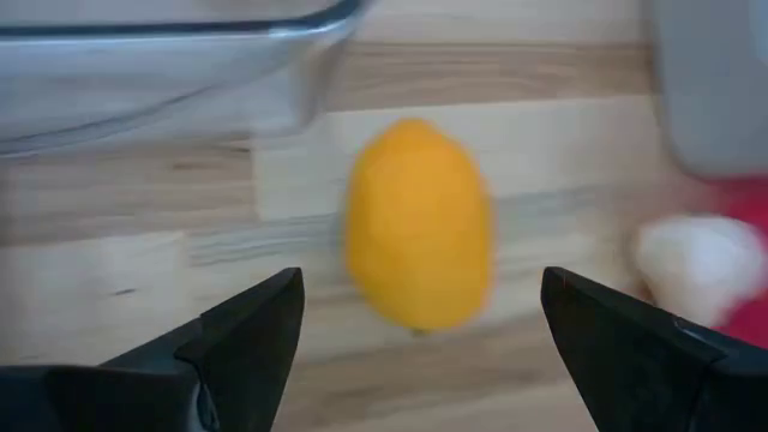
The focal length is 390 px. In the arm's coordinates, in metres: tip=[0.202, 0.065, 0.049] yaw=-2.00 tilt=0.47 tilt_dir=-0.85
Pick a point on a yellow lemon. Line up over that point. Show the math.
Yellow lemon: at (418, 222)
Where the gripper would land: (410, 283)
Error right in the image ~ 0.002 m
Error up in the image ~ 0.020 m
Image right, in the arm's axes = (cos(yaw), sin(yaw)) = (cos(-2.00), sin(-2.00)) = (-0.416, -0.909)
Image up, in the arm's axes = (-sin(yaw), cos(yaw)) = (0.909, -0.416)
Move = error right * image right + error up * image up = 0.002 * (-0.416, -0.909) + 0.020 * (0.909, -0.416) = (0.017, -0.010) m
Goal = tip + move = (0.202, 0.065) + (0.017, -0.010) = (0.219, 0.055) m
Distance to move = sqrt(0.017**2 + (-0.010)**2) = 0.01972 m
Lined up before the move (within 0.02 m)? 0.01972 < 0.02, so yes
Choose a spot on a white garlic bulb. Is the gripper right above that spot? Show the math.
White garlic bulb: at (695, 264)
Where the gripper would land: (410, 283)
Error right in the image ~ 0.121 m
Error up in the image ~ 0.005 m
Image right, in the arm's axes = (cos(yaw), sin(yaw)) = (cos(-2.00), sin(-2.00)) = (-0.416, -0.909)
Image up, in the arm's axes = (-sin(yaw), cos(yaw)) = (0.909, -0.416)
Move = error right * image right + error up * image up = 0.121 * (-0.416, -0.909) + 0.005 * (0.909, -0.416) = (-0.046, -0.112) m
Goal = tip + move = (0.202, 0.065) + (-0.046, -0.112) = (0.156, -0.047) m
Distance to move = sqrt((-0.046)**2 + (-0.112)**2) = 0.121 m
Lined up (within 0.02 m)? 0.121 >= 0.02, so no
